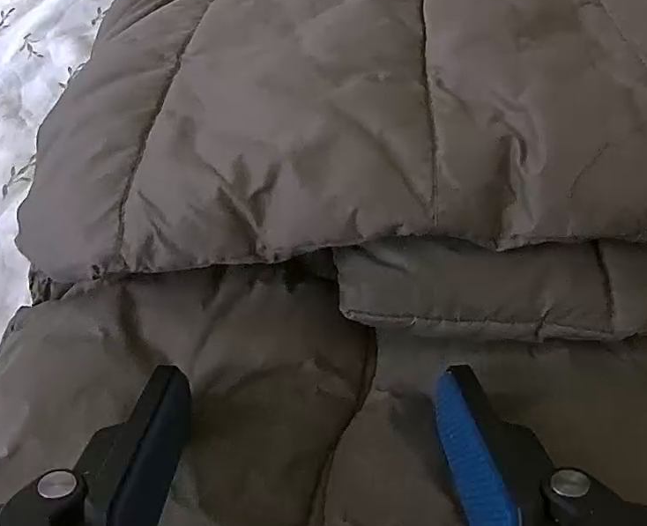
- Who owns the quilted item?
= I can't tell who owns it from the photo.
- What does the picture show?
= A folded, puffy grey-brown quilted item lies on white fabric with a leafy print, with two gripper fingers in front of it.
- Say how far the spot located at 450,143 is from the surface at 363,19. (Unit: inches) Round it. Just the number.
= 2
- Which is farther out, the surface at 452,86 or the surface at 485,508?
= surface at 452,86
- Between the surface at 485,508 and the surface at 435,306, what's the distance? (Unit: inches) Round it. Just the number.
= 2
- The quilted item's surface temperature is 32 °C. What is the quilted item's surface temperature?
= 32 °C
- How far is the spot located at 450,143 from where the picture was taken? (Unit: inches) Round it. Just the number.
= 5
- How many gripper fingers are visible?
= There are two gripper fingers visible.
